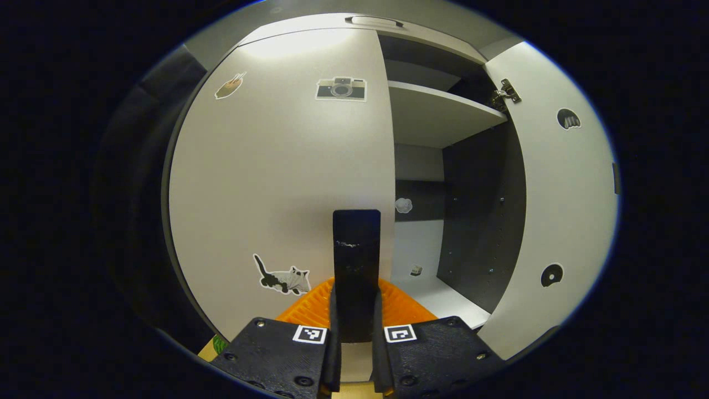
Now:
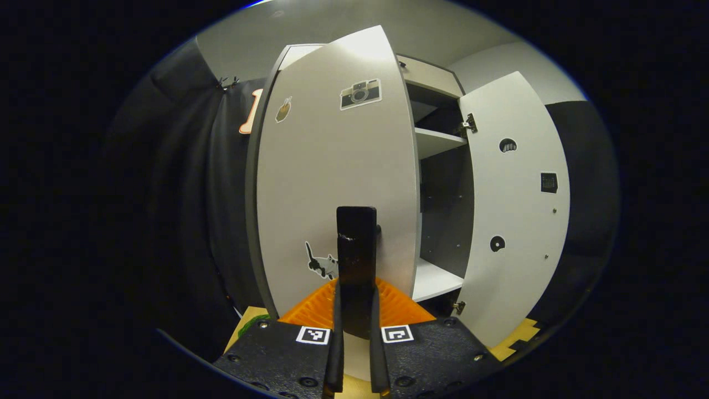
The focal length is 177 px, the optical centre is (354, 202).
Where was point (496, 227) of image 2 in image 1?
[554, 249]
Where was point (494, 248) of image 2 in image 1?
[545, 281]
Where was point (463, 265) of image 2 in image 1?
[496, 298]
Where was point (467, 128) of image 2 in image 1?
[505, 98]
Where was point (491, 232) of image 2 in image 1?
[547, 258]
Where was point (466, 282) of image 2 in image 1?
[494, 319]
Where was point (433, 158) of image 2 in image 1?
[459, 145]
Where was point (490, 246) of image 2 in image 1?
[541, 279]
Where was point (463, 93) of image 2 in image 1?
[486, 59]
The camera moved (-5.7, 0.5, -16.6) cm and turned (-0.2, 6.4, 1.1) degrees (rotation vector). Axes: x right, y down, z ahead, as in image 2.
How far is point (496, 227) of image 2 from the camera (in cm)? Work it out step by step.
In image 1: (554, 249)
Lens distortion: too large to triangulate
Depth by eye ~ 30.3 cm
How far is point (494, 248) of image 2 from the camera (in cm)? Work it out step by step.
In image 1: (545, 281)
Lens distortion: too large to triangulate
Depth by eye ~ 30.2 cm
